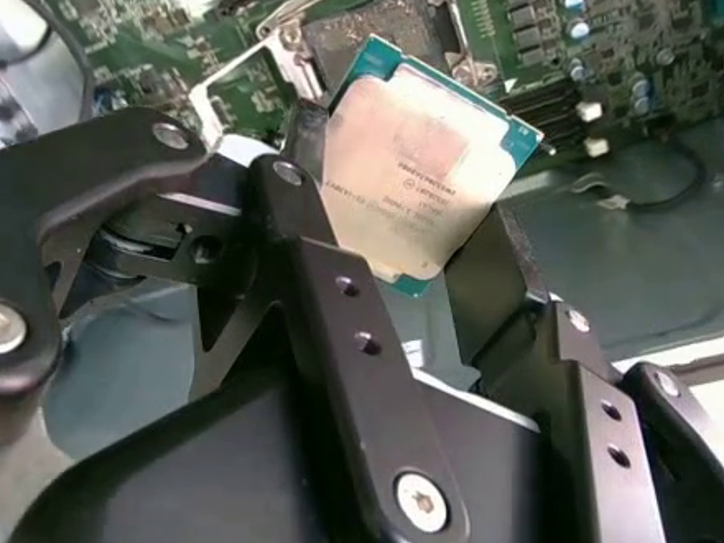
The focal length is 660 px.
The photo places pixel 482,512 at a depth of 7.5 cm.
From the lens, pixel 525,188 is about 34.9 cm away.
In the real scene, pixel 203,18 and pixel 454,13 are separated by 11.9 cm, point to point.
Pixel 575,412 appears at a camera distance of 9.2 cm.
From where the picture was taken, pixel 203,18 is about 30.3 cm away.
